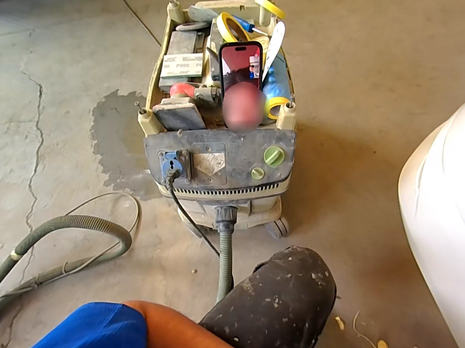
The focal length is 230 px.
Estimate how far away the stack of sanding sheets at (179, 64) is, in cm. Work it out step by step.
Opposite edges: (162, 66), (203, 65)
Real size across the line of sight ≈ 10.1 cm
Apparent size = √((203 − 162)² + (66 − 65)²) = 41 px
Distance = focal length × real size ÷ apparent size = 230 × 10.1 ÷ 41 = 56.7 cm
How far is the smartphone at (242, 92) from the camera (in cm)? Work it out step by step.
Opposite edges: (240, 41), (244, 131)
Real size across the line of sight ≈ 17.8 cm
Apparent size = √((244 − 240)² + (131 − 41)²) = 90 px
Distance = focal length × real size ÷ apparent size = 230 × 17.8 ÷ 90 = 45.5 cm
